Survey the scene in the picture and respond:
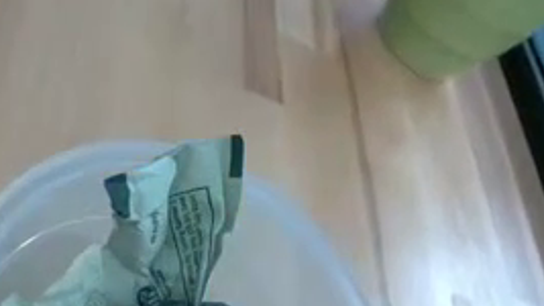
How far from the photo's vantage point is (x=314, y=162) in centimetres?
33.0

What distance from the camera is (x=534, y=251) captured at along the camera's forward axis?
1.266 feet

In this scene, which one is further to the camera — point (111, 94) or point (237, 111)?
point (237, 111)

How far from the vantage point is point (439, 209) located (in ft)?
1.191

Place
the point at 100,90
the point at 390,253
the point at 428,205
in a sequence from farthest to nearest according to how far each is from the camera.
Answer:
the point at 428,205 → the point at 390,253 → the point at 100,90

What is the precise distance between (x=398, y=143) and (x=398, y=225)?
0.057 meters

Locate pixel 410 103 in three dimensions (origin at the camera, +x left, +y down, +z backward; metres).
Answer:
(-0.077, -0.027, -0.409)

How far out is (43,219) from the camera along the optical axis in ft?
0.464

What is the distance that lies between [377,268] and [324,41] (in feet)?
0.474

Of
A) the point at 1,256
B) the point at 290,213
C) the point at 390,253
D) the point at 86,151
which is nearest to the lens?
the point at 1,256

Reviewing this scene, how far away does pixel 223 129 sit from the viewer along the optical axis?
308 mm

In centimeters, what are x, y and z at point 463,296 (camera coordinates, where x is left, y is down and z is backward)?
(-8.9, 6.9, -33.1)

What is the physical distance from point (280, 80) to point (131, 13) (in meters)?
0.084

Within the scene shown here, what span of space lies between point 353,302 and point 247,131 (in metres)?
0.159

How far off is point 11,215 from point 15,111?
0.431 ft

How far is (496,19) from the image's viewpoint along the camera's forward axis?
39.2 centimetres

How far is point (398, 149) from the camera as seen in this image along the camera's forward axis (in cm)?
37.4

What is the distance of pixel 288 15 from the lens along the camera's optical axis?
394mm

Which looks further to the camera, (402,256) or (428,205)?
(428,205)

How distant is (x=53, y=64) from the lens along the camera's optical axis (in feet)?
0.901

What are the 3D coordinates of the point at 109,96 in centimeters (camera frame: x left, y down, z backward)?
(7.0, -2.4, -28.1)

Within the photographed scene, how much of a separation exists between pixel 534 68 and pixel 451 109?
86mm

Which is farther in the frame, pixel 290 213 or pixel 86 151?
pixel 290 213
